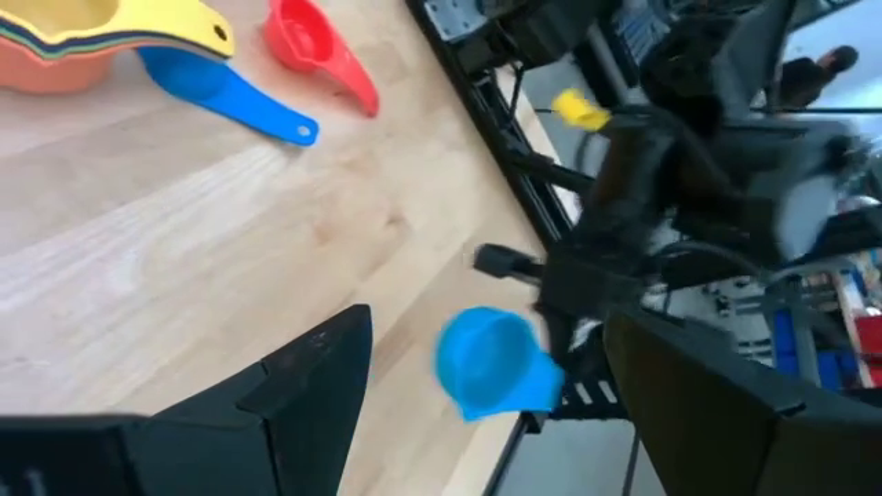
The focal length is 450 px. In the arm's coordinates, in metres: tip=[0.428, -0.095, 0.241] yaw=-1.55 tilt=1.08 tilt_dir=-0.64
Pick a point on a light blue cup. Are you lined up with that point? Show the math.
Light blue cup: pixel (500, 376)
Spot straight below the gripper: (151, 399)
Error right in the picture ≈ 0.148 m
Error up in the picture ≈ 0.015 m
Picture right, in the arm's axes = (cos(yaw), sin(yaw)) = (cos(-1.55), sin(-1.55)) = (0.021, -1.000)
Picture up, in the arm's axes = (-sin(yaw), cos(yaw)) = (1.000, 0.021)
Move = error right × picture right + error up × picture up = 0.148 × (0.021, -1.000) + 0.015 × (1.000, 0.021) = (0.018, -0.148) m
Target = tip + move = (0.428, -0.095) + (0.018, -0.148) = (0.446, -0.243) m
Length of the move = √(0.018² + (-0.148)²) = 0.149 m
Lined up (within 0.02 m)? 0.149 ≥ 0.02, so no
